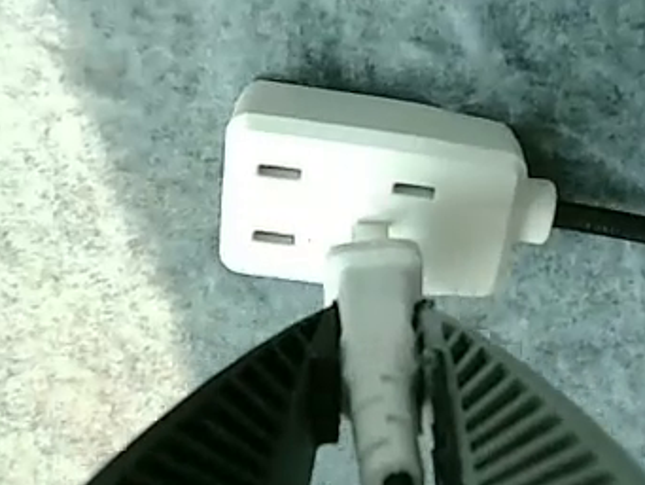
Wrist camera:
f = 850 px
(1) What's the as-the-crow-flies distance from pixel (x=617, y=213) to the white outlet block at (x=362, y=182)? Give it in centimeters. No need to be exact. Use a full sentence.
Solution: distance from pixel (x=617, y=213) to the white outlet block at (x=362, y=182) is roughly 5 centimeters
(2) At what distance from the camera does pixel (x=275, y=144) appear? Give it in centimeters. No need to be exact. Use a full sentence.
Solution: The camera sees pixel (x=275, y=144) at a depth of 14 centimeters.
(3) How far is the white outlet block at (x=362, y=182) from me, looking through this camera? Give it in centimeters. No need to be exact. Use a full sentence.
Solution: The white outlet block at (x=362, y=182) appears at a camera distance of 14 centimeters.
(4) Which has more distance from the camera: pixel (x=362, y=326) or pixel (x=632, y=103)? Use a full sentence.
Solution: Comparing how far pixel (x=632, y=103) and pixel (x=362, y=326) are from the camera, the farther is pixel (x=632, y=103).
